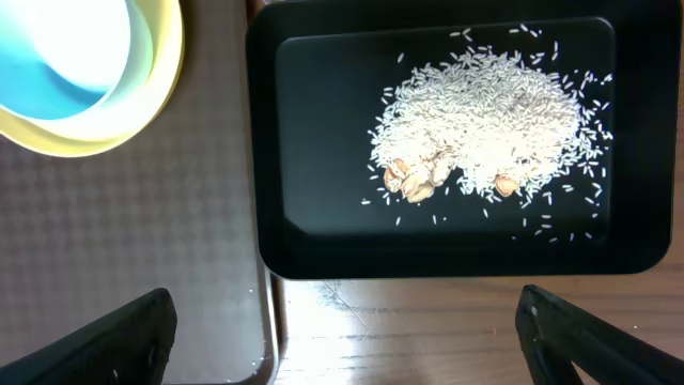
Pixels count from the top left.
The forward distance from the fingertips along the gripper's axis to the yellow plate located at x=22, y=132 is 7.6 inches.
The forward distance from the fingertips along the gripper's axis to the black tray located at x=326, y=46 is 8.3 inches.
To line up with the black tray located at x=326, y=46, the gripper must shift left.
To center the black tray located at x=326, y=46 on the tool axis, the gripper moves 0.4 inches left and 2.4 inches up.
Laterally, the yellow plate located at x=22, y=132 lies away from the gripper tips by 9.9 inches left.
